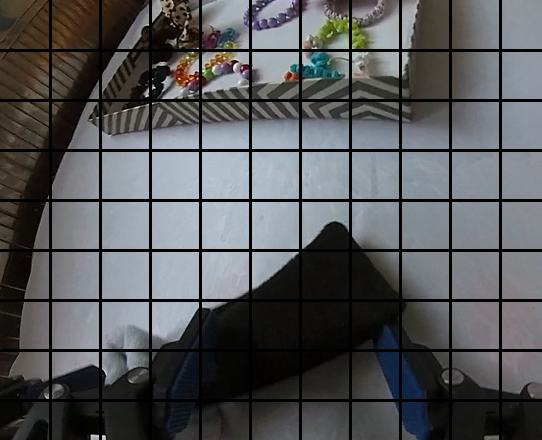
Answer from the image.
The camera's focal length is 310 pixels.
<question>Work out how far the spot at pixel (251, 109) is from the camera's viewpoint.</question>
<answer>192mm</answer>
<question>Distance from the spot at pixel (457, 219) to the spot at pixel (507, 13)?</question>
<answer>186mm</answer>
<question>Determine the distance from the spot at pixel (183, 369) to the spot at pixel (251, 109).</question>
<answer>161mm</answer>
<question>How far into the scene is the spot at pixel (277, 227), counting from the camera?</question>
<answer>170mm</answer>
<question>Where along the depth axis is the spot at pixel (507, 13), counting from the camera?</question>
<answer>142mm</answer>
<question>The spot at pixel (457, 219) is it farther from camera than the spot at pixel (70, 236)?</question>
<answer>no</answer>
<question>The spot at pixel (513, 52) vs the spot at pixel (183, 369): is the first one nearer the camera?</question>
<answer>no</answer>
